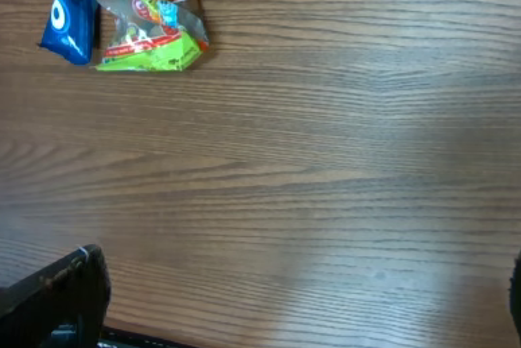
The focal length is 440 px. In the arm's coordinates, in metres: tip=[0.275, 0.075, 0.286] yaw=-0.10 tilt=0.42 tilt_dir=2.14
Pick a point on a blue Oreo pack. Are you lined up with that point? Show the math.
Blue Oreo pack: at (78, 22)
Going straight down, the gripper lands at: (401, 117)
Error right in the picture: about -0.315 m
Error up in the picture: about 0.086 m
Picture right, in the arm's axes = (cos(yaw), sin(yaw)) = (cos(-0.10), sin(-0.10)) = (0.995, -0.100)
Picture up, in the arm's axes = (-sin(yaw), cos(yaw)) = (0.100, 0.995)
Move = error right * picture right + error up * picture up = -0.315 * (0.995, -0.100) + 0.086 * (0.100, 0.995) = (-0.305, 0.117) m
New position = tip + move = (0.275, 0.075) + (-0.305, 0.117) = (-0.030, 0.192) m
Length of the move = sqrt((-0.305)^2 + 0.117^2) = 0.327 m
Lined up (within 0.02 m)? 0.327 >= 0.02, so no
